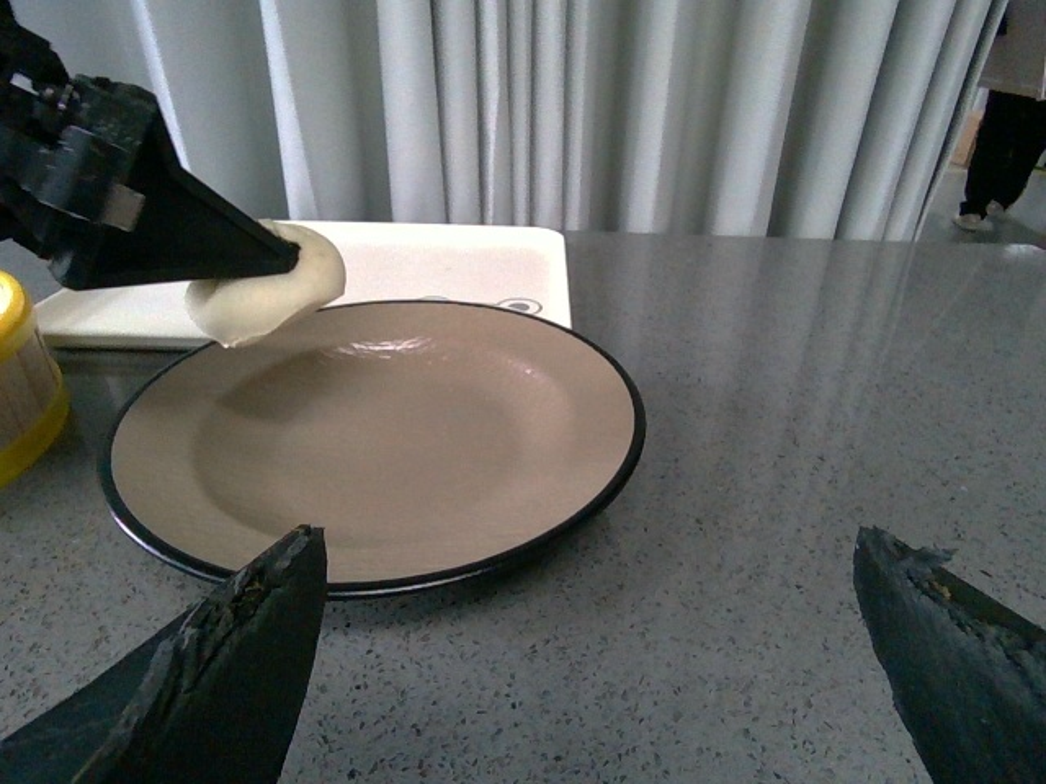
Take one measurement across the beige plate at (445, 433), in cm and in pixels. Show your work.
Real size ≈ 20.7 cm
Edge pixels: (104, 473), (643, 424)
Size in pixels = √((643 - 104)² + (473 - 424)²) = 541 px
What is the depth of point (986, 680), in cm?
7.4
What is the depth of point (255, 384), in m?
0.33
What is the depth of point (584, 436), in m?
0.29
